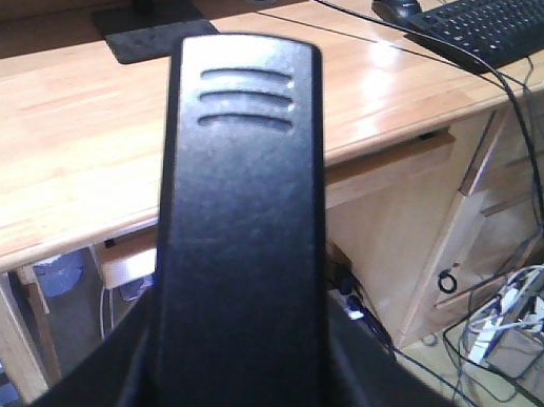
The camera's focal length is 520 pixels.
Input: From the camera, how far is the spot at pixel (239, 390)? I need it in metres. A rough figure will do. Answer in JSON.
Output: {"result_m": 0.09}
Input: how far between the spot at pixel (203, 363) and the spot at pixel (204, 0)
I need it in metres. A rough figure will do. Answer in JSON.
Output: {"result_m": 0.95}
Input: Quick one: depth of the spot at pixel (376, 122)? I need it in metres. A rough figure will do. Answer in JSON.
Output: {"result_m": 0.68}
